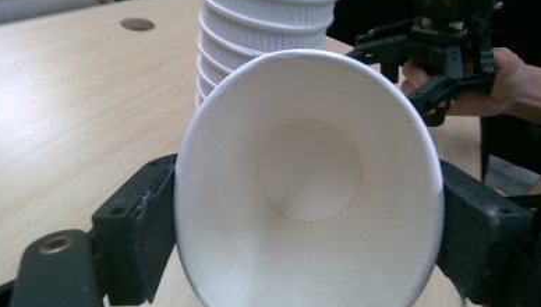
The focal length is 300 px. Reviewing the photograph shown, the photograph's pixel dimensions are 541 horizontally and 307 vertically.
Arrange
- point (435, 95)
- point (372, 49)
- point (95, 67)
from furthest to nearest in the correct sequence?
point (95, 67) → point (372, 49) → point (435, 95)

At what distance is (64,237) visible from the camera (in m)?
0.064

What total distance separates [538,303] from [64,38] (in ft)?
1.625

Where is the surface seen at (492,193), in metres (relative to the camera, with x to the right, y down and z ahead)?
(0.053, 0.009, 0.072)

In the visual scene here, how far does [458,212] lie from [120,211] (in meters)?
0.078

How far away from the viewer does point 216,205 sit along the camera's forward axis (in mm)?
96

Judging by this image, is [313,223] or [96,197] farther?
[96,197]

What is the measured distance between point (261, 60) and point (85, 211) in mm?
207

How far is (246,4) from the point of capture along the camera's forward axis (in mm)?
148

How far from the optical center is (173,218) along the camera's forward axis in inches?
3.36

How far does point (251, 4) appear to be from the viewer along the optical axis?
14.7 cm

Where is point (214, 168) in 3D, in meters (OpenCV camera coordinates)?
(-0.017, 0.005, 0.093)

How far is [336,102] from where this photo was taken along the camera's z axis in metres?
0.092

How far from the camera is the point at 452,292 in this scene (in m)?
0.233

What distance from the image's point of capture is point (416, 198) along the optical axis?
3.27 inches

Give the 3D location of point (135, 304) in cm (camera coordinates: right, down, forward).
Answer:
(-3.1, 3.5, 6.9)

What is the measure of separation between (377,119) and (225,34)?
106mm

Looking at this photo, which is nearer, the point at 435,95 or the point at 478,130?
the point at 435,95

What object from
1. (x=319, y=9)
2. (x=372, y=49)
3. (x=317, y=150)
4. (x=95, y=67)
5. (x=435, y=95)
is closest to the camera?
(x=317, y=150)

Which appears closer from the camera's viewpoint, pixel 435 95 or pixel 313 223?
pixel 313 223

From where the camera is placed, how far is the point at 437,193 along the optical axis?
0.077 metres

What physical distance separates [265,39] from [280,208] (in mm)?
90

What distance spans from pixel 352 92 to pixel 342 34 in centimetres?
80.9
